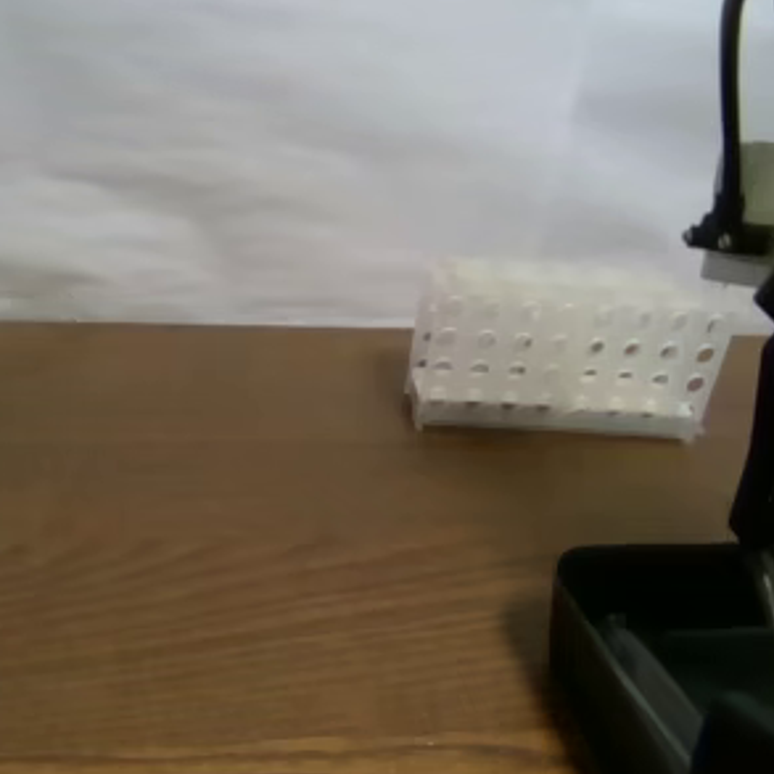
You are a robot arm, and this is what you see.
Query: How wide does the rack measure (centimetres)? A rough figure will do.
Result: 10
Query: Can you estimate how long the rack is (centimetres)? A rough figure will do.
Result: 18
Query: quick check: the rack or the tray closer to cam?
Result: tray
